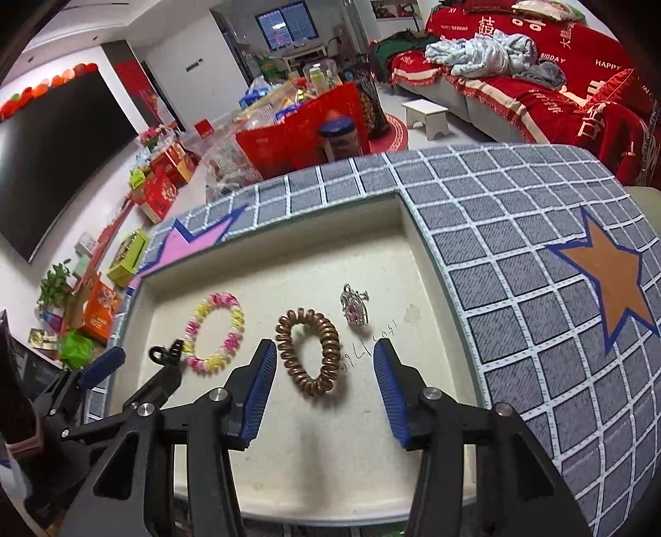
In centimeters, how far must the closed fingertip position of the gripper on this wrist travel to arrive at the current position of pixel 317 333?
4.1

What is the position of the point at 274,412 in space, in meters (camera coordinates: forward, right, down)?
(0.148, -0.032, 0.084)

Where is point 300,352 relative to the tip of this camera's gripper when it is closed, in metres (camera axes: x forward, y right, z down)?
(0.039, -0.017, 0.011)

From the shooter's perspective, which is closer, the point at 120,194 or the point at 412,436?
the point at 412,436

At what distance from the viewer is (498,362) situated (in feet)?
0.41

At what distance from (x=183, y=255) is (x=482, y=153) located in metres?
0.41

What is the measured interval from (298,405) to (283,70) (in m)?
6.04

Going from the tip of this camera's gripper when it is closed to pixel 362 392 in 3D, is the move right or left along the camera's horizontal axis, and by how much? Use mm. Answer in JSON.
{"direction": "right", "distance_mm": 22}

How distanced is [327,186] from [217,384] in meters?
0.23

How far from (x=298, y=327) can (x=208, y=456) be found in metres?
0.13

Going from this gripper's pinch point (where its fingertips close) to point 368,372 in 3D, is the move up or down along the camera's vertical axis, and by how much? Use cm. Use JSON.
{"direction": "down", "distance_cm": 1.9}

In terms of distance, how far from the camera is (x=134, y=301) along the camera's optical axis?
0.22m

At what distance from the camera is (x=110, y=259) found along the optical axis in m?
1.35

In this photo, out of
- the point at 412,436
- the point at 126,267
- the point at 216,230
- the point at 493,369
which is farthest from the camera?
the point at 126,267

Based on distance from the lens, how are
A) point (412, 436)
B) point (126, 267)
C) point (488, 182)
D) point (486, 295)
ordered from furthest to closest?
point (126, 267), point (488, 182), point (486, 295), point (412, 436)

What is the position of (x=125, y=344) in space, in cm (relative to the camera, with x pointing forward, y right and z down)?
(19.8, -20.5, 6.4)

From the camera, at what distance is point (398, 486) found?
102 mm

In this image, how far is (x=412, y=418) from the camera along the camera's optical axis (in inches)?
2.68

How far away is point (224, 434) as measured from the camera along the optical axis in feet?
0.20

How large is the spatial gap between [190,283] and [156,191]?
83.29 inches

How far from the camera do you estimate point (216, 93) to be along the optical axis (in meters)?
3.18

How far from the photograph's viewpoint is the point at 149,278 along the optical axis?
0.24 metres

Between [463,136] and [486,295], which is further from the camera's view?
[463,136]

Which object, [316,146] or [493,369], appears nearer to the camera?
[493,369]

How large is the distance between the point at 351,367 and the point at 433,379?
51 millimetres

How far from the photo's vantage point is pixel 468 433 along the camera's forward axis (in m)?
0.06

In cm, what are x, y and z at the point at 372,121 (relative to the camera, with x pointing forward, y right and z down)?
(66.1, 15.2, -49.6)
